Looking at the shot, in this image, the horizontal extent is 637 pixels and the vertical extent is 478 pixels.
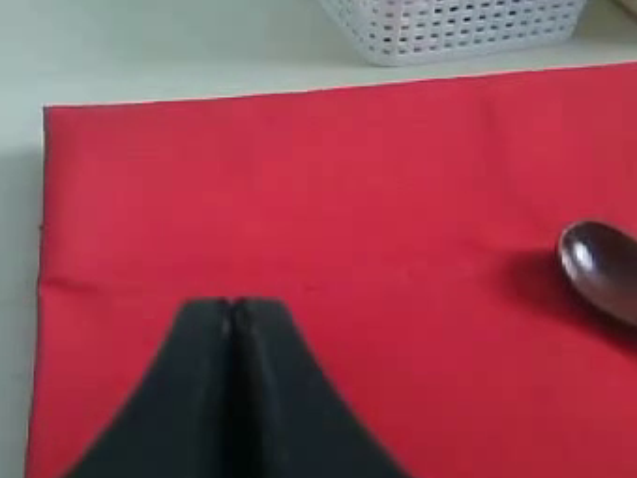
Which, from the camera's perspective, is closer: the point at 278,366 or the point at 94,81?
the point at 278,366

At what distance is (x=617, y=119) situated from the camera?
0.450 metres

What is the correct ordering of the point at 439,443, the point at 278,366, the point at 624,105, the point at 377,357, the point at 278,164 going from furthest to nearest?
1. the point at 624,105
2. the point at 278,164
3. the point at 377,357
4. the point at 439,443
5. the point at 278,366

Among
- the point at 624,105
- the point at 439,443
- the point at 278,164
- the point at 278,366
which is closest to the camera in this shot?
the point at 278,366

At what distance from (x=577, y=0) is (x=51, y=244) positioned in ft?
1.049

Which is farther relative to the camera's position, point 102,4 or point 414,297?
point 102,4

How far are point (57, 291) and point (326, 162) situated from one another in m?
0.131

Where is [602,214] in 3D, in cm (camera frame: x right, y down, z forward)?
(11.9, -1.1, 40.8)

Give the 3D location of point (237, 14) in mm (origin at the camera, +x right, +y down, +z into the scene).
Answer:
(-47, -132, 531)

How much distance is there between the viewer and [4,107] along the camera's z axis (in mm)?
448

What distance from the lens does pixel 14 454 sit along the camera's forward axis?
30.6cm

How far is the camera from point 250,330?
106 millimetres

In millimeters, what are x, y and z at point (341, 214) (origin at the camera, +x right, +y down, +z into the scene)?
(10, -10, 389)

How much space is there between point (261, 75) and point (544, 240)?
174 millimetres

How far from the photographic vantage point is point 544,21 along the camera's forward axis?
51.1cm

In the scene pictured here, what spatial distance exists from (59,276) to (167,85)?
6.31 inches

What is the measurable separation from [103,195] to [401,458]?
0.507ft

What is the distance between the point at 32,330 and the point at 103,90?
16.3 cm

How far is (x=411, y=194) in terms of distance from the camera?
0.401 meters

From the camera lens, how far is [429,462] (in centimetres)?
31.2

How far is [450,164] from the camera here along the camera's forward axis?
41.6cm

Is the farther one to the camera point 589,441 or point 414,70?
point 414,70

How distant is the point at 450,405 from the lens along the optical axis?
1.081 feet
